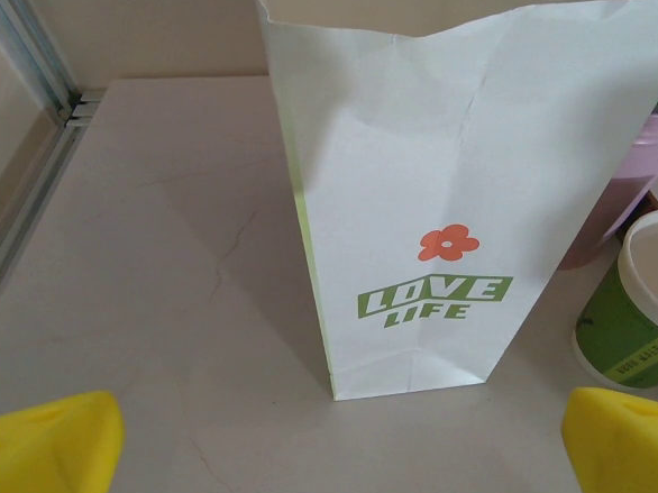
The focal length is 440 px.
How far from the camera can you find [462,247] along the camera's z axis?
186mm

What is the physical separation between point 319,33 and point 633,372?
0.293 meters

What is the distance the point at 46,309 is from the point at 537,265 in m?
0.364

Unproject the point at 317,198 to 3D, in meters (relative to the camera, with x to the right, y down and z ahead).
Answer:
(-0.004, -0.016, 0.145)

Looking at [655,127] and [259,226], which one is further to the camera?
[259,226]

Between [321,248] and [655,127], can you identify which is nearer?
[321,248]

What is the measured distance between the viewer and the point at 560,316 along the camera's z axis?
34.0cm

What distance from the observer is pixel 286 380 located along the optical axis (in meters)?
0.317

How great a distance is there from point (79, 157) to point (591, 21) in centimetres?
48.9

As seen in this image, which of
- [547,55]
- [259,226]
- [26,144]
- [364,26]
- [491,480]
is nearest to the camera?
[547,55]

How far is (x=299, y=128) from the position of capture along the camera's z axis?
0.398ft

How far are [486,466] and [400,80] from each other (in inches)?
10.33

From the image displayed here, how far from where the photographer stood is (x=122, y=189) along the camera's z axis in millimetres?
436

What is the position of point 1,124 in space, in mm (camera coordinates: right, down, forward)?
(-355, -133, 478)

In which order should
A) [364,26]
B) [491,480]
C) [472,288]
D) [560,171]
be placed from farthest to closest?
[364,26]
[491,480]
[472,288]
[560,171]

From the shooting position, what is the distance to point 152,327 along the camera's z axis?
0.346 m

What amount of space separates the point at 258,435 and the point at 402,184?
0.720 feet

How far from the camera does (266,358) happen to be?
0.328 m

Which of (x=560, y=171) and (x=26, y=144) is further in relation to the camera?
(x=26, y=144)

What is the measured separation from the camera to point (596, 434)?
0.082 meters

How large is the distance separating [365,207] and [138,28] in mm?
481

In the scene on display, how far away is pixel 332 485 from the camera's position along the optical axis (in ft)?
0.905

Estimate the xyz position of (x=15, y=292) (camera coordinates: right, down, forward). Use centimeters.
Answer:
(-26.3, 3.8, 36.8)
